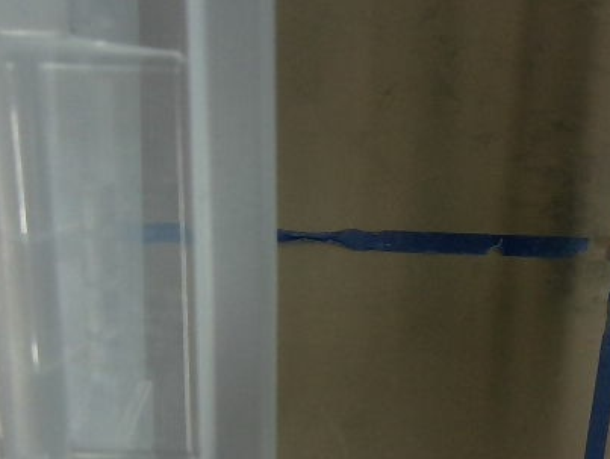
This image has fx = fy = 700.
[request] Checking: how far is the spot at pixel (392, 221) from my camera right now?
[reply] approximately 12.4 in
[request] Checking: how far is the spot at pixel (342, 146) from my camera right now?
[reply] approximately 12.1 in
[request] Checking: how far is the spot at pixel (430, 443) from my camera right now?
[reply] approximately 13.3 in
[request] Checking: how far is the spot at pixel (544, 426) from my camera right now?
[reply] approximately 13.1 in
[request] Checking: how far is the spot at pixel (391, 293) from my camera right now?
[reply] approximately 12.7 in
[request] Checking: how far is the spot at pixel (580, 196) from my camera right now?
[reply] approximately 12.1 in
